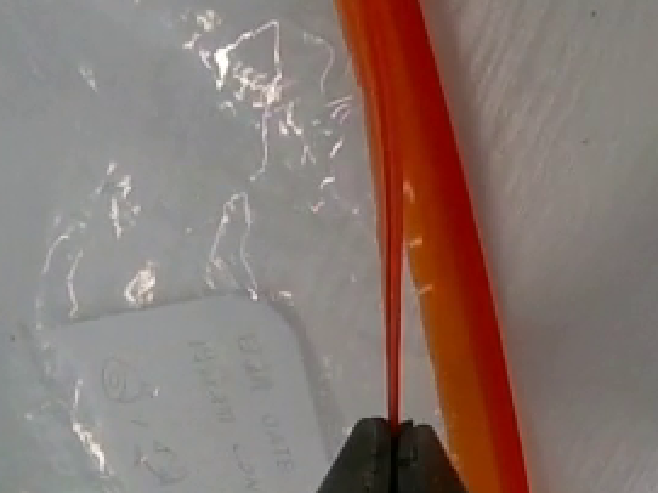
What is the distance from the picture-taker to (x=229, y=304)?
0.595ft

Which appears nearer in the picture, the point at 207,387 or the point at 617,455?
the point at 617,455

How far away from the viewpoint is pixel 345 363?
0.572 feet

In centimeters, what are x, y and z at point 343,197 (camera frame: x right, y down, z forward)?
(0.3, -0.8, 16.7)

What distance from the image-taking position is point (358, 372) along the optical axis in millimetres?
174

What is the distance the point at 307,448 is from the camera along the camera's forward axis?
182 millimetres

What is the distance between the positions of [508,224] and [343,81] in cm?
3.7

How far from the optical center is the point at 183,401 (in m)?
0.191

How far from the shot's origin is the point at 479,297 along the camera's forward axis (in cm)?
15.6

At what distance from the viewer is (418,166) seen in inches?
5.99

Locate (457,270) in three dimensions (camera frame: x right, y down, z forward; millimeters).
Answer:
(21, 4, 154)

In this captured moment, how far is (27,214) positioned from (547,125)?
10.5 cm

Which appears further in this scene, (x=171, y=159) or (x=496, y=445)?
(x=171, y=159)

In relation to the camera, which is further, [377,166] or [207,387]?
[207,387]

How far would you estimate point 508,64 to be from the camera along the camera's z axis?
150 millimetres

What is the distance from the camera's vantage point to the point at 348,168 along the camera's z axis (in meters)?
0.165

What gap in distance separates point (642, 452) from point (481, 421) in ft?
0.093

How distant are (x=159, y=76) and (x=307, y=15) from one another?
1.22 inches

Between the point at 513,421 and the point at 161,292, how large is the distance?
0.072 metres

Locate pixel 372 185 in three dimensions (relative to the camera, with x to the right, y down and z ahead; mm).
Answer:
(8, -10, 164)

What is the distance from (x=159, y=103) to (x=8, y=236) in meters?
0.047
